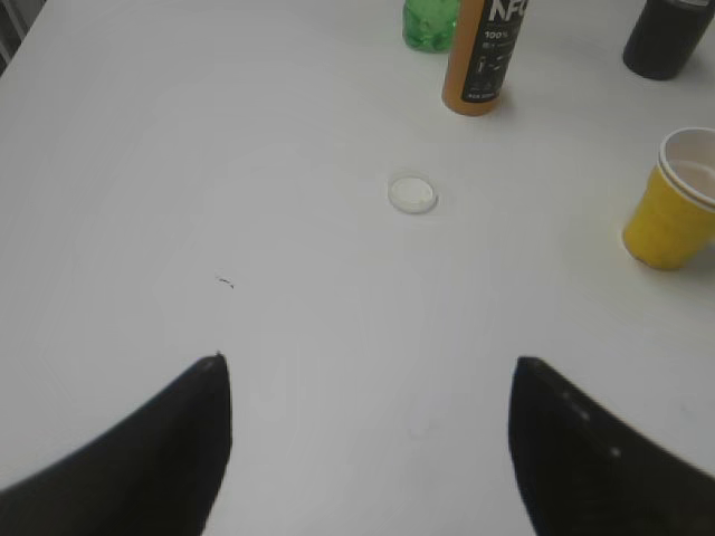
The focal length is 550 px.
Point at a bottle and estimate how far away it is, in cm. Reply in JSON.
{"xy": [487, 22], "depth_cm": 42.1}
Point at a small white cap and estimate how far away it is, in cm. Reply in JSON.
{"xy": [410, 192], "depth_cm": 44.0}
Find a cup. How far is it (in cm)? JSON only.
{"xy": [671, 226], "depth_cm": 36.3}
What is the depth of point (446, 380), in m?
0.347
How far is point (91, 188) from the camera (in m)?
0.416
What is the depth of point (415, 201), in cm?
43.4
